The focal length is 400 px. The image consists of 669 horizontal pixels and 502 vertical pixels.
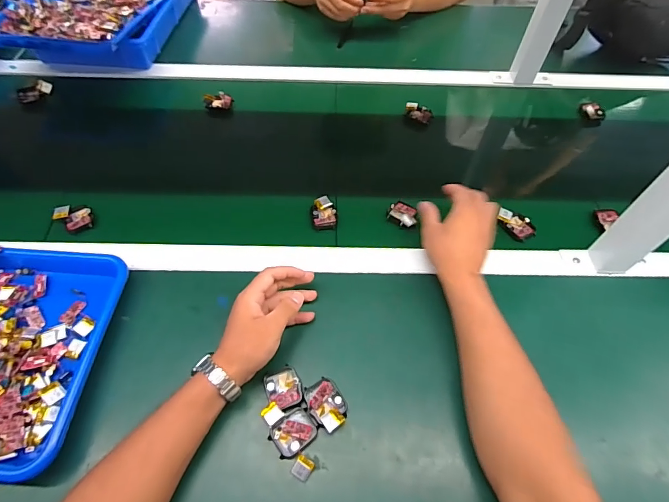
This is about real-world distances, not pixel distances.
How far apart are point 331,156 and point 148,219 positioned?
3.131 ft

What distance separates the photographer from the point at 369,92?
40.89 inches

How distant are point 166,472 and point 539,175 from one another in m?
1.48

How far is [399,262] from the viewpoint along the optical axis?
534 millimetres

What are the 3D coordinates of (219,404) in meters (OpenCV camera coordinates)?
(-0.115, 0.153, 0.399)

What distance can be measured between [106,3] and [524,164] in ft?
4.41

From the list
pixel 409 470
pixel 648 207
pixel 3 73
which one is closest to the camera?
pixel 409 470

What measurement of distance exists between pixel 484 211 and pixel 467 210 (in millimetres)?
30

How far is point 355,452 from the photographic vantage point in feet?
1.36

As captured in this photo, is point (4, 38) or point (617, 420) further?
point (4, 38)

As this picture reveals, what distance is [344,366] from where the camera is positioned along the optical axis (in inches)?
18.34

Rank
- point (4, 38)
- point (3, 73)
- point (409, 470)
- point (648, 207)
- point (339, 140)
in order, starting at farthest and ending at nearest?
point (339, 140)
point (3, 73)
point (4, 38)
point (648, 207)
point (409, 470)

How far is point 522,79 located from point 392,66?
25.4 centimetres

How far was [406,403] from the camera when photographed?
0.44 meters

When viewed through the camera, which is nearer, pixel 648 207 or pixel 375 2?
pixel 648 207

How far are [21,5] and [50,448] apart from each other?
0.75m

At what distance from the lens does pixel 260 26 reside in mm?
878

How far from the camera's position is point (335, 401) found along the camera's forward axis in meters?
0.43

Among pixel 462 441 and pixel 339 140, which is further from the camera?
pixel 339 140

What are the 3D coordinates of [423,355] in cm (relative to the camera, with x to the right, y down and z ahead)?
(10.3, 12.1, 46.4)

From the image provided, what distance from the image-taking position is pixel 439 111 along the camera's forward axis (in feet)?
4.83

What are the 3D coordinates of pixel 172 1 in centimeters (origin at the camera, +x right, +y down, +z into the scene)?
(-32.5, -49.9, 79.8)

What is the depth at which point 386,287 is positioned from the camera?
1.665 feet
